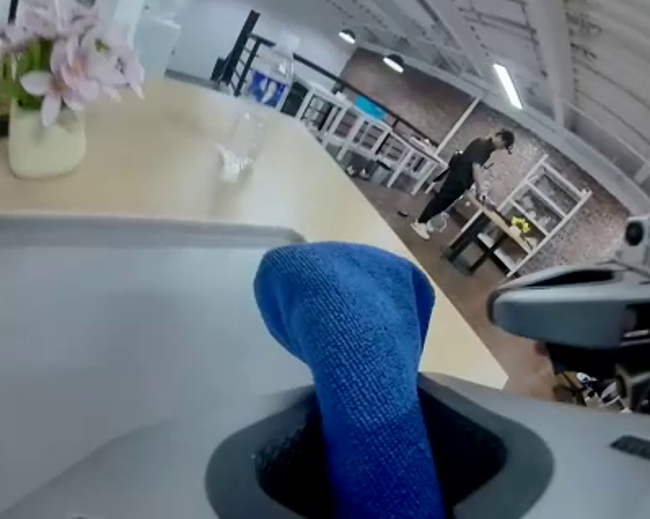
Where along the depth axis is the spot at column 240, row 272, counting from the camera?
around 25.0cm
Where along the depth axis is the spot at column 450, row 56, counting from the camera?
around 407.2cm
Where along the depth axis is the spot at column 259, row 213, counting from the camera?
around 36.1cm
